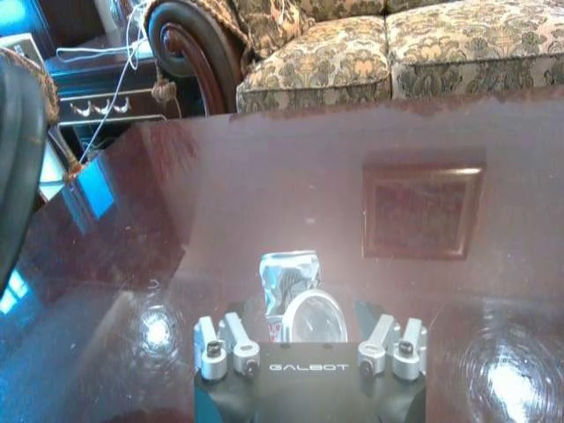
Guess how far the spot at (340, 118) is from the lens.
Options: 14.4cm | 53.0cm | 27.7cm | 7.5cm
53.0cm

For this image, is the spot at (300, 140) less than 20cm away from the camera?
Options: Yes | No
No

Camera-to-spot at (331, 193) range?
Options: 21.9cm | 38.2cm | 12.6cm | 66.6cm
38.2cm

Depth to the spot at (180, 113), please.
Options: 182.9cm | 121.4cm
121.4cm

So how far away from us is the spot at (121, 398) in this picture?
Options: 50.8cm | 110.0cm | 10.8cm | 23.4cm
23.4cm

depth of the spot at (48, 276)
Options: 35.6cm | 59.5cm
35.6cm

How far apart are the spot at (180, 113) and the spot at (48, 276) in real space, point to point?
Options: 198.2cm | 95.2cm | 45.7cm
95.2cm

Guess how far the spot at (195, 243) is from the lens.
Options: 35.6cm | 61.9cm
35.6cm

